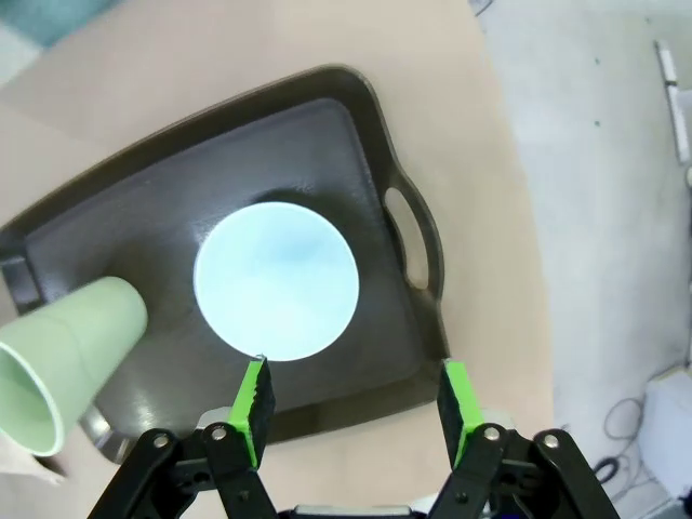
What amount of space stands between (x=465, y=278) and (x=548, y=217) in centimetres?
111.7

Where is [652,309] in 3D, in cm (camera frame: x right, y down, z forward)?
(136.0, 19.1, 136.8)

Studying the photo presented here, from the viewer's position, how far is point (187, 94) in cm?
28.0

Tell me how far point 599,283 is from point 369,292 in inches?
54.96

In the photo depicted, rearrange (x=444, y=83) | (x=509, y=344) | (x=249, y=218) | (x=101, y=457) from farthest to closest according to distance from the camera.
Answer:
1. (x=101, y=457)
2. (x=509, y=344)
3. (x=444, y=83)
4. (x=249, y=218)

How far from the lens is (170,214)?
0.993 feet

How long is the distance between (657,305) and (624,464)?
1035 mm

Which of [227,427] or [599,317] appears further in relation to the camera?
[599,317]

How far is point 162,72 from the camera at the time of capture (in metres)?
0.27

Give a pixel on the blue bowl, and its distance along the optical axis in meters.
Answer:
(276, 281), 0.273 meters

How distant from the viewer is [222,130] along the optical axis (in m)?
0.28

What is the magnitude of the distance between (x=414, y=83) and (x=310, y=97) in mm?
83

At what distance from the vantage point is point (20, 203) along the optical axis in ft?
0.97

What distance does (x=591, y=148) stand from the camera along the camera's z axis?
118.2 cm

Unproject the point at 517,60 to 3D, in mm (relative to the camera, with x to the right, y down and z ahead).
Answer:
(568, -689, 1099)

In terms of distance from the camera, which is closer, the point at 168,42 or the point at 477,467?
the point at 477,467

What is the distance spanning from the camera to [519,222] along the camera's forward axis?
318 mm

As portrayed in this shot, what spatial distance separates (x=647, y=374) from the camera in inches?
57.85
